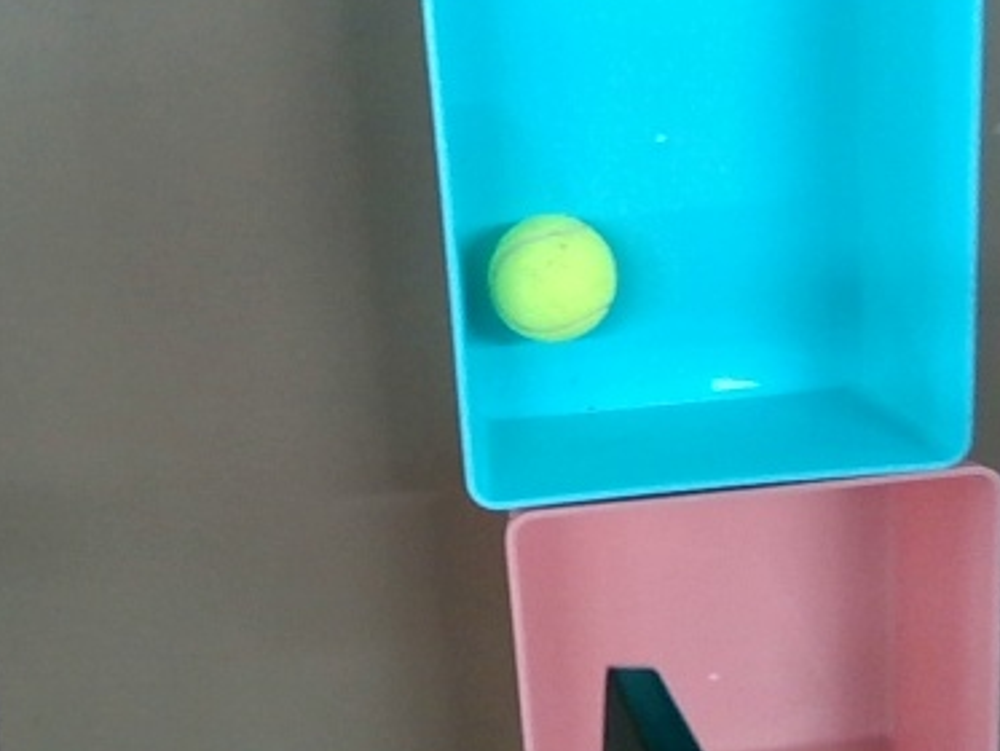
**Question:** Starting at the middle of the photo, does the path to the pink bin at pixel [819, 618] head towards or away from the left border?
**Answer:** Away from.

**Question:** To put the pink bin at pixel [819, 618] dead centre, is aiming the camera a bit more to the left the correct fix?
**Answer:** No.

